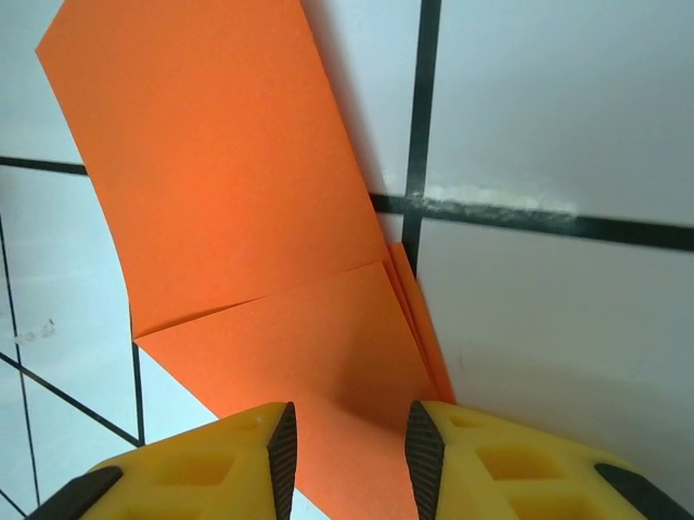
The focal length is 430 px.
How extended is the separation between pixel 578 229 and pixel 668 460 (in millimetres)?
41

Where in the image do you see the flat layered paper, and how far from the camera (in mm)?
(239,196), 105 mm

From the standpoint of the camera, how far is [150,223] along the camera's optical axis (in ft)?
0.42

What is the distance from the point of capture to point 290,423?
3.50 inches

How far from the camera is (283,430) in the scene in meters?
0.08

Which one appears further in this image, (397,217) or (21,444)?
(21,444)

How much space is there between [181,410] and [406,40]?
128 mm

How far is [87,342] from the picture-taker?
0.551 ft

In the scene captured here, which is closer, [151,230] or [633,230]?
[633,230]

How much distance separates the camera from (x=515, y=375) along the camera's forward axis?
0.08 meters

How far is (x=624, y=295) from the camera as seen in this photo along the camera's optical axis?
69 mm

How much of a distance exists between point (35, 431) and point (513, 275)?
247 mm

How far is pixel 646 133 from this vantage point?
0.06m

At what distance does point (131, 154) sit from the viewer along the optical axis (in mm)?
126

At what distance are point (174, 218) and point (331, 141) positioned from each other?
5.7 centimetres

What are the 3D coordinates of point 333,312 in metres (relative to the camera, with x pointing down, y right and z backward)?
(0.011, -0.003, -0.096)

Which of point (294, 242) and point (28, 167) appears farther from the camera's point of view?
point (28, 167)

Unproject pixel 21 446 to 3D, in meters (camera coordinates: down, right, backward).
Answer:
(0.098, -0.176, -0.229)
